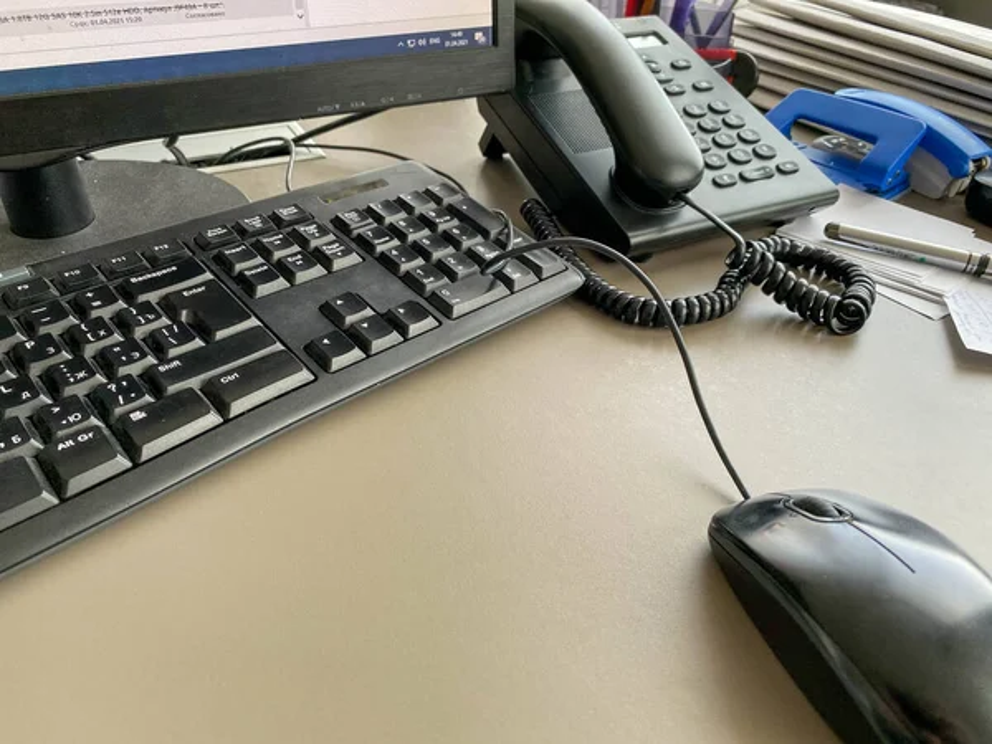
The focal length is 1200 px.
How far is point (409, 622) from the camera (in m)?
0.36
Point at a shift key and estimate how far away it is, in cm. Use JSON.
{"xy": [209, 361], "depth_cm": 40.7}
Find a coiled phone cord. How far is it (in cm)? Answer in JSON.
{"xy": [733, 281], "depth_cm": 51.5}
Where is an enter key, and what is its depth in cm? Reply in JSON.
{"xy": [209, 310], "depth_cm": 42.6}
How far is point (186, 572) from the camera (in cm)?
36.6
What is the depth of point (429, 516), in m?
0.39
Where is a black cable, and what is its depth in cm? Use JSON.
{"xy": [662, 310], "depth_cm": 47.6}
